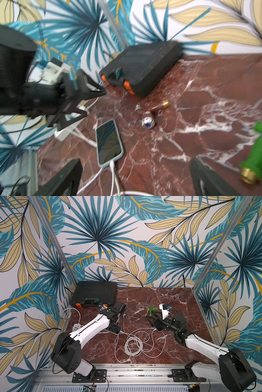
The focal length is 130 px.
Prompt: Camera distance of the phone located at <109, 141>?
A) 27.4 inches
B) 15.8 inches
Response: B

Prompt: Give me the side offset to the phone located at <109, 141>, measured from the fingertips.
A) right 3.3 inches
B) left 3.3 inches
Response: B

